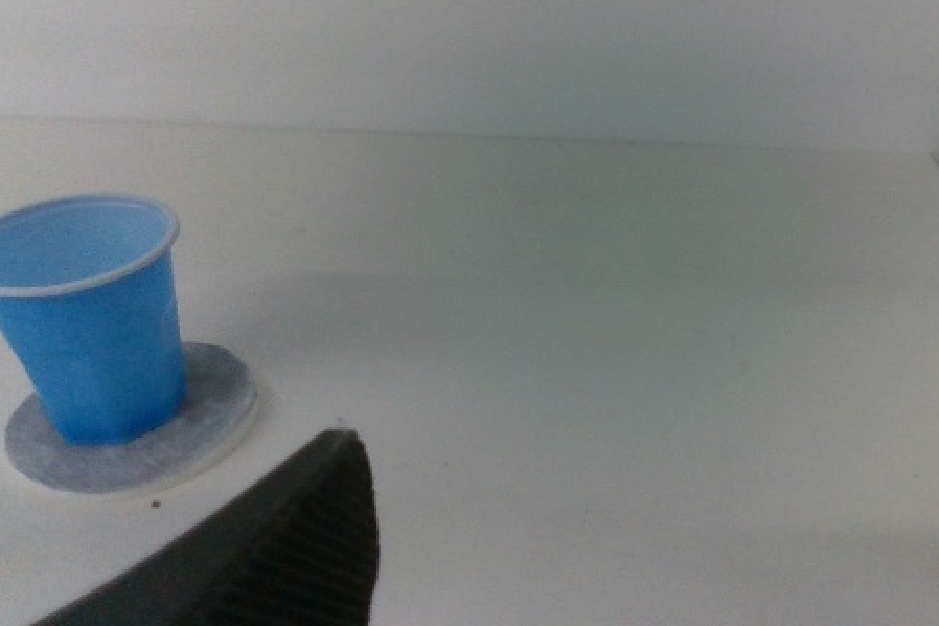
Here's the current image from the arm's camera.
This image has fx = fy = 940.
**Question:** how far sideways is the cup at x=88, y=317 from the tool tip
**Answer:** About 19 centimetres to the left.

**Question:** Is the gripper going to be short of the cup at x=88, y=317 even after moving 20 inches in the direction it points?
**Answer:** no

